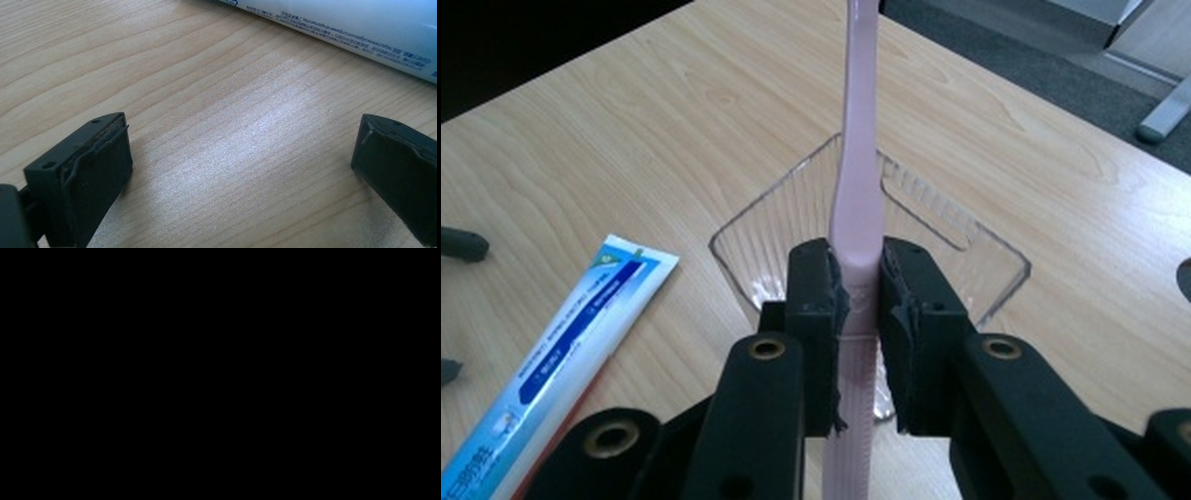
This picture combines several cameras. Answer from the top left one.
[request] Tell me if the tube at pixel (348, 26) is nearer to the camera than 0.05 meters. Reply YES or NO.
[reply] NO
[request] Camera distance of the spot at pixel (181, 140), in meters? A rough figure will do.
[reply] The camera is 0.11 meters from the spot at pixel (181, 140).
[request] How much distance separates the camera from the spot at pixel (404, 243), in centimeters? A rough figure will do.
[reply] Somewhere near 9 centimeters.
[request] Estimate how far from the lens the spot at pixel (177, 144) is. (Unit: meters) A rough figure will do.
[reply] Looks like 0.11 meters.
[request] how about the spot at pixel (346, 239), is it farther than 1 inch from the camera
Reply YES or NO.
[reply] YES
